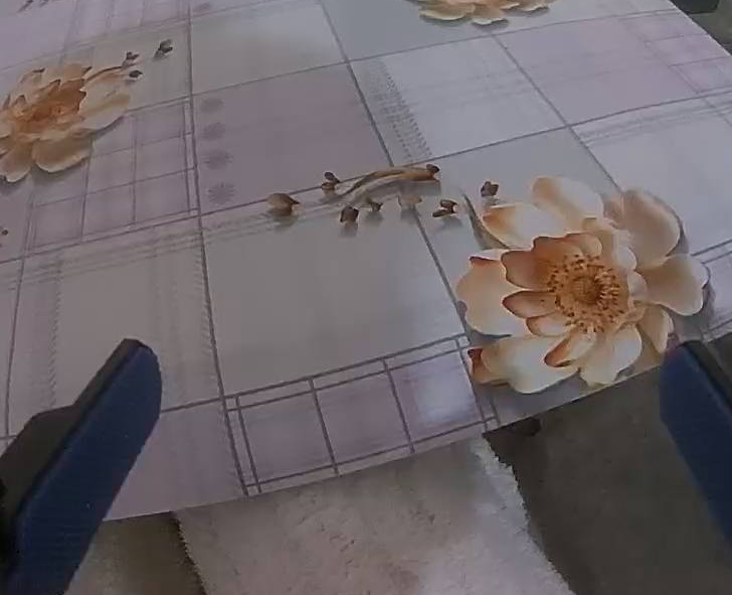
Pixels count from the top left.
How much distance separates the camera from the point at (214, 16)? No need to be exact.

394mm

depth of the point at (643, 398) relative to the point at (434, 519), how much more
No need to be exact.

484mm

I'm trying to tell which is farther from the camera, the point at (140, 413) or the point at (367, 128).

the point at (367, 128)

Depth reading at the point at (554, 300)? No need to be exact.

245mm

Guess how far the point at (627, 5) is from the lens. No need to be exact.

378mm

